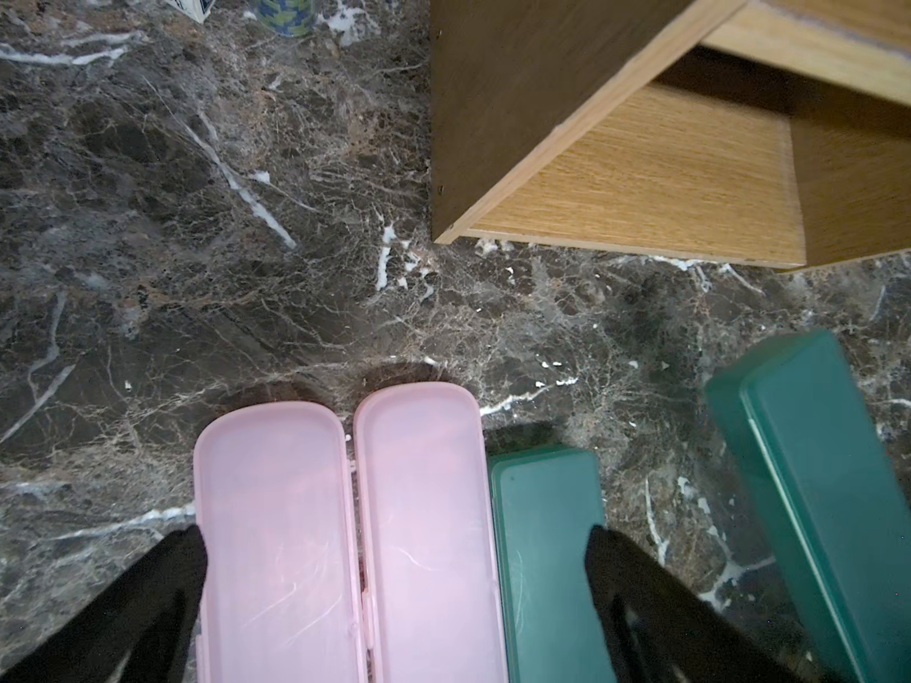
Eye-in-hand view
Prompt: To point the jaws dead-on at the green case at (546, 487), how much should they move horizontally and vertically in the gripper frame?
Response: right 0.083 m, down 0.088 m

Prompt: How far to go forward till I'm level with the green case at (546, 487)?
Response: 0.098 m

